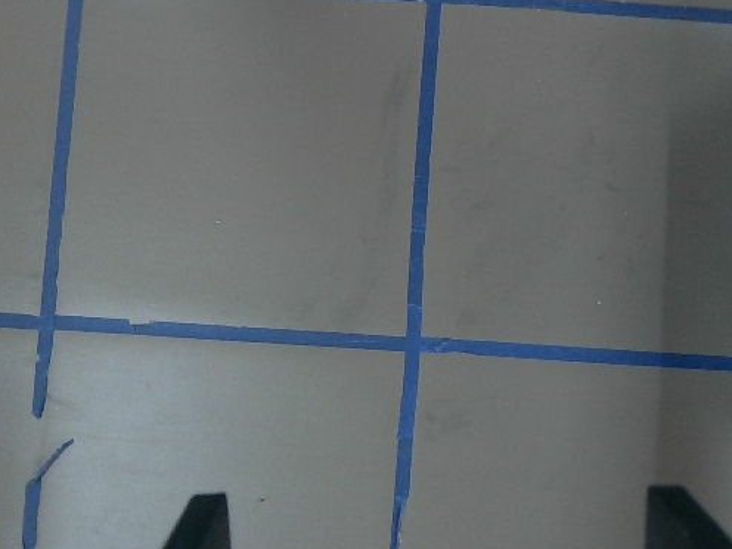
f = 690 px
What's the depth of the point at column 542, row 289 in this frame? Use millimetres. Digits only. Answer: 464
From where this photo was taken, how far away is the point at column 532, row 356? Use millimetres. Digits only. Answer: 464
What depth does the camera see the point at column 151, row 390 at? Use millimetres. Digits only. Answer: 466
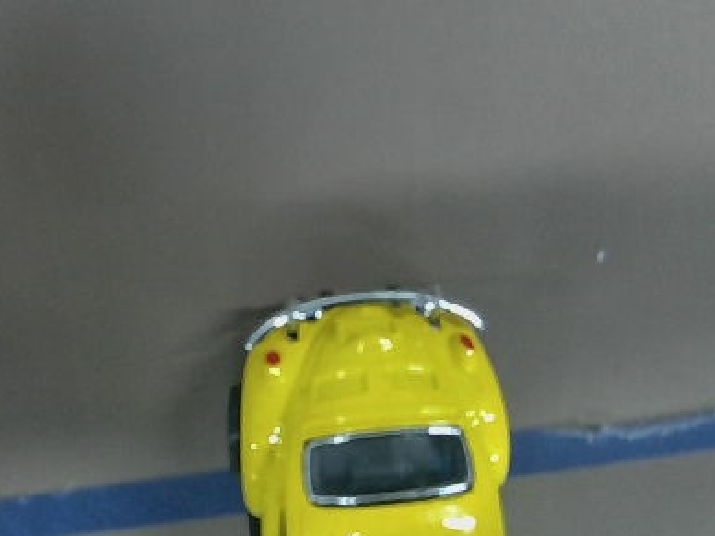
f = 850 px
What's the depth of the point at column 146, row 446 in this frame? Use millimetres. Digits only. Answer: 162
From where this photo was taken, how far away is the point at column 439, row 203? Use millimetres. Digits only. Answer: 157
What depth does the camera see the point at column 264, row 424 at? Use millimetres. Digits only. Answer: 137
